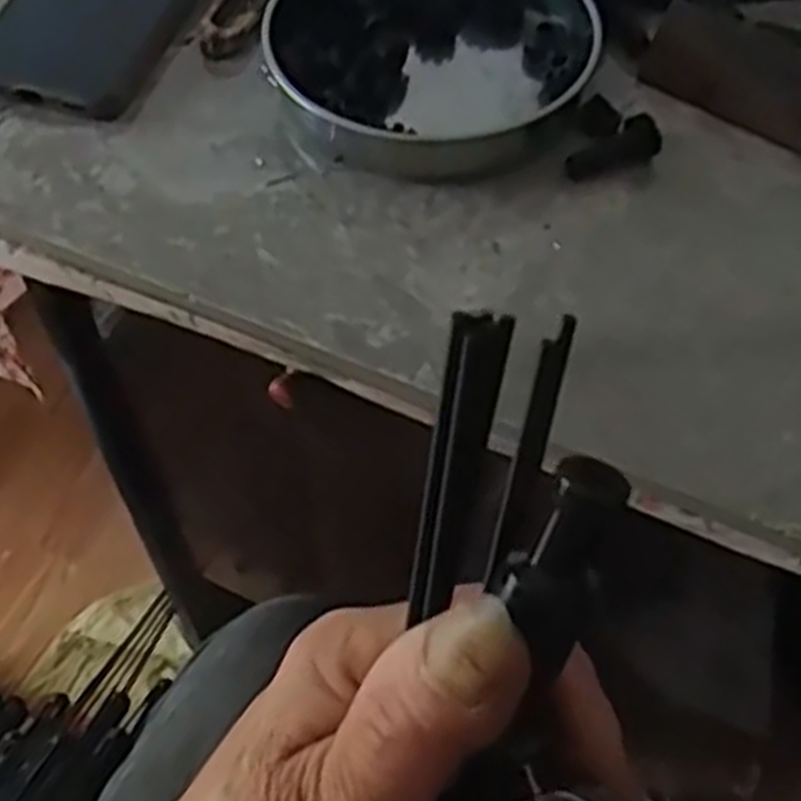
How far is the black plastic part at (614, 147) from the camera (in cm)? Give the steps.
Endpoints: (570, 180), (657, 126)
Real size ≈ 4.2 cm
Size in pixels = sqrt((657 - 570)^2 + (180 - 126)^2) = 102 px
Focal length ≈ 1040 px
Depth = focal length * real size / size in pixels = 1040 * 4.2 / 102 = 42.8 cm
